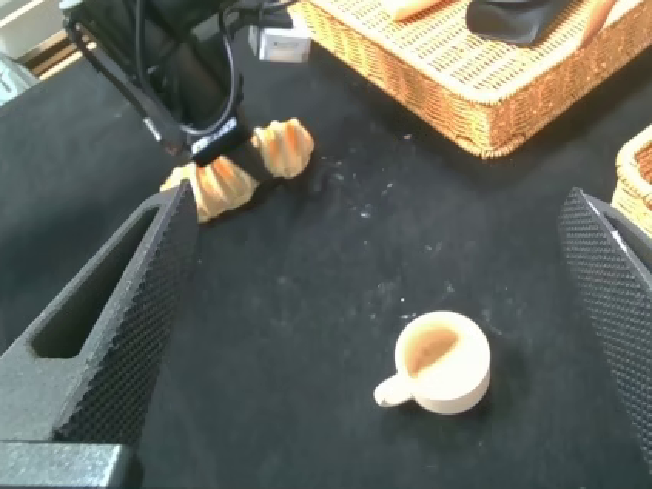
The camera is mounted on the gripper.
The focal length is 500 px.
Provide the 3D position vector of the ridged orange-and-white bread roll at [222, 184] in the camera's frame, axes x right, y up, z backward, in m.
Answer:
-0.104, 0.038, -0.443
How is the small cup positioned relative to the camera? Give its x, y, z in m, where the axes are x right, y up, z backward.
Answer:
0.058, -0.093, -0.330
